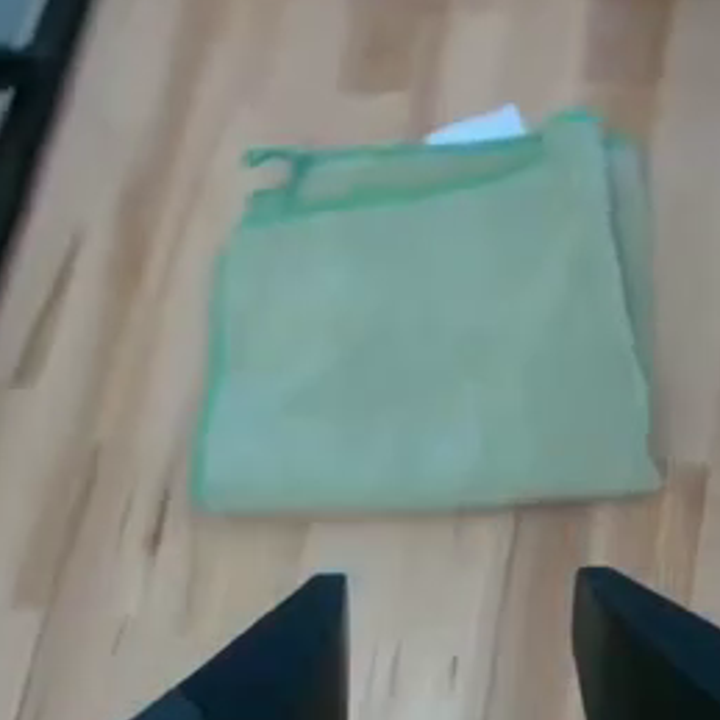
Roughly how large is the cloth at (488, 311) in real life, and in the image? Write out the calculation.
Real size ≈ 22.1 cm
Opposite edges: (211, 327), (647, 303)
Size in pixels = √((647 − 211)² + (327 − 303)²) = 437 px
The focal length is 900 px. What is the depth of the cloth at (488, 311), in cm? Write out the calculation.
Distance from the camera = focal length × real size ÷ size in pixels = 900 × 22.1 ÷ 437 = 45.5 cm
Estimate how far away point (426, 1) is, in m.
0.500
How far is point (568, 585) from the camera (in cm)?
39.2
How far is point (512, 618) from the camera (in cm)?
39.5
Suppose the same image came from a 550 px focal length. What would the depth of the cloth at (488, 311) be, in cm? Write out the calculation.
Distance from the camera = focal length × real size ÷ size in pixels = 550 × 22.1 ÷ 437 = 27.8 cm
